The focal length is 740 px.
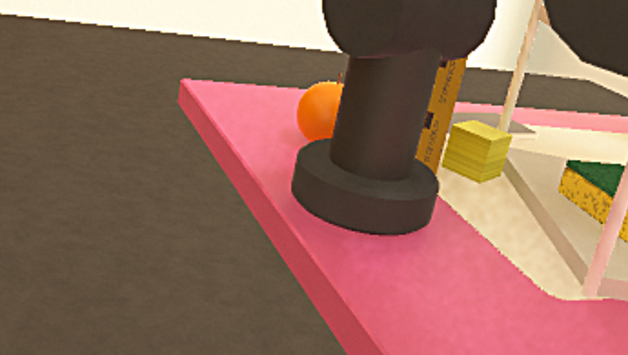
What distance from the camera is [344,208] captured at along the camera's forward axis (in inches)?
20.83

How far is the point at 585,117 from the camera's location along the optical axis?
1.034 metres

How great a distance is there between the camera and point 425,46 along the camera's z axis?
50.6cm

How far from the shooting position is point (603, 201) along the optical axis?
602mm

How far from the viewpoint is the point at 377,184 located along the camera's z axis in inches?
21.06

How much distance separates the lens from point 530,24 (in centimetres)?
70.9

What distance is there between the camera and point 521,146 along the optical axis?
828 millimetres

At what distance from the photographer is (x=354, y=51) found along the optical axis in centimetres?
50.7
